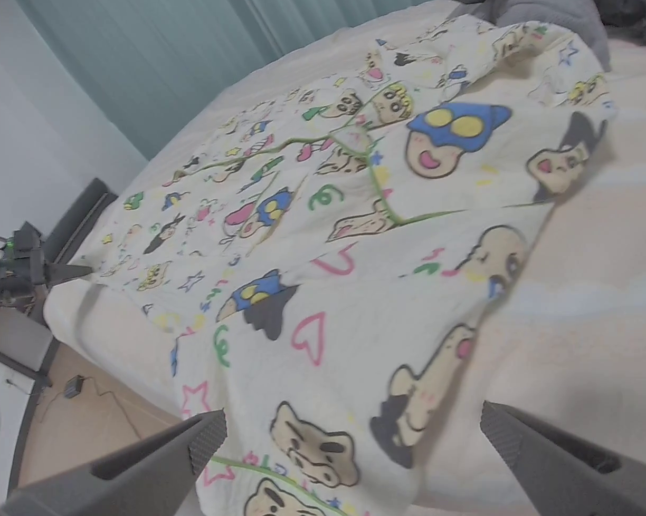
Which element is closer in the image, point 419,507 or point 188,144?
point 419,507

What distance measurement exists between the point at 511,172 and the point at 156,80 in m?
2.371

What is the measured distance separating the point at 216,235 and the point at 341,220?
12.4cm

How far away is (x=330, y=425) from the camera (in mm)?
99

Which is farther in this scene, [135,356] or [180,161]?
[180,161]

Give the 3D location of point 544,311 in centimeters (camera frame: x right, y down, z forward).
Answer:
(8.3, 1.9, 8.1)

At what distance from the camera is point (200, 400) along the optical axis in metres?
0.136

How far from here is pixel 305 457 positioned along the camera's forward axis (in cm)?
10.3

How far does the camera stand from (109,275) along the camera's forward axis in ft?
1.150

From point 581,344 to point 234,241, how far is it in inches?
8.51

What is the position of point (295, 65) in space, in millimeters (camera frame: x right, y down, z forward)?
(-91, -588, 740)

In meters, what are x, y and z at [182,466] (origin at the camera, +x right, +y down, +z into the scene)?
(-0.040, 0.056, 0.058)

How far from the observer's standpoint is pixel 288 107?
0.377m

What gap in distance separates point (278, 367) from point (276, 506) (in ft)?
0.275

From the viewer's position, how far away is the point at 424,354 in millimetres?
96

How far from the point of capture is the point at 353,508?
0.091 m

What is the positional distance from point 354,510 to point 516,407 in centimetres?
8.3

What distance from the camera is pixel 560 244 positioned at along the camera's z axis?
0.304 ft

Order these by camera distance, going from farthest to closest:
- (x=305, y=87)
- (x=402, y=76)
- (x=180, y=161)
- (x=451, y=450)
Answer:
1. (x=180, y=161)
2. (x=305, y=87)
3. (x=402, y=76)
4. (x=451, y=450)

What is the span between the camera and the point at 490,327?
0.089 m

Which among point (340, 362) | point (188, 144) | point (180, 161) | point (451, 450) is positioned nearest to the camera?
point (451, 450)

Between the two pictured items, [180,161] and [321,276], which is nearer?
[321,276]

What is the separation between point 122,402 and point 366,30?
5.147 feet
